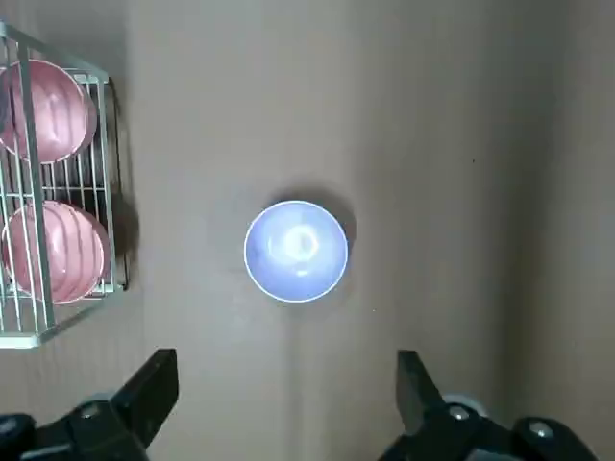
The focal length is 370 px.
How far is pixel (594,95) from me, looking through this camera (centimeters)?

approx. 49.5 cm

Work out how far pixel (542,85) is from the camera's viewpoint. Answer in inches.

approx. 19.5 in

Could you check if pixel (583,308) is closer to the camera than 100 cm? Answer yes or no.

yes

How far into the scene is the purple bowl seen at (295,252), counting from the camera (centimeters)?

approx. 53.7 cm

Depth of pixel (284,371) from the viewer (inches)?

approx. 22.4 in

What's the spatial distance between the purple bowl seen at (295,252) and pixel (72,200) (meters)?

approx. 0.328 m

